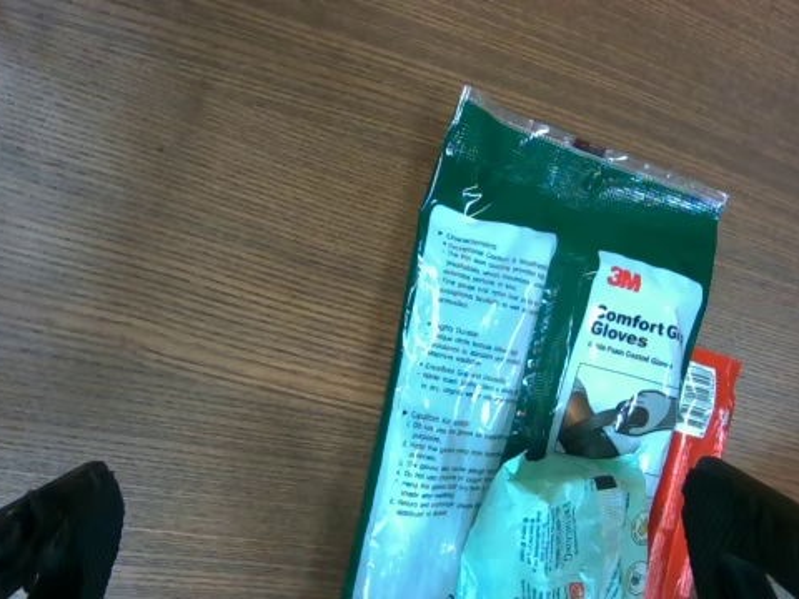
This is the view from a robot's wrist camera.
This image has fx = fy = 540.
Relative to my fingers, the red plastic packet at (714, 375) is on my right.
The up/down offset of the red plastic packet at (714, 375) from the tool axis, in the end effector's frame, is 6.5 cm down.
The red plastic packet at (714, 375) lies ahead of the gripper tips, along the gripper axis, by 13.3 cm.
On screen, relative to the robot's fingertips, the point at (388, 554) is lower.
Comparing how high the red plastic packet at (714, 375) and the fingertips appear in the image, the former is higher.
